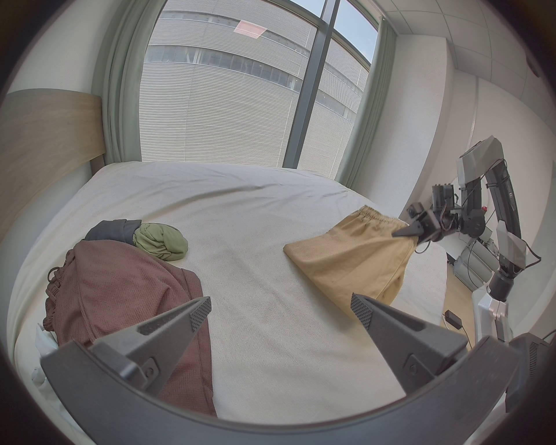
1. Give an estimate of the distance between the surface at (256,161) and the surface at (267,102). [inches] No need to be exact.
Somewhere around 22 in.
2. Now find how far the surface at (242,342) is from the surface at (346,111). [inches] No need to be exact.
Around 83 in.
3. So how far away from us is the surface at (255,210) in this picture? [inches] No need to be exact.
Estimated at 21 in.
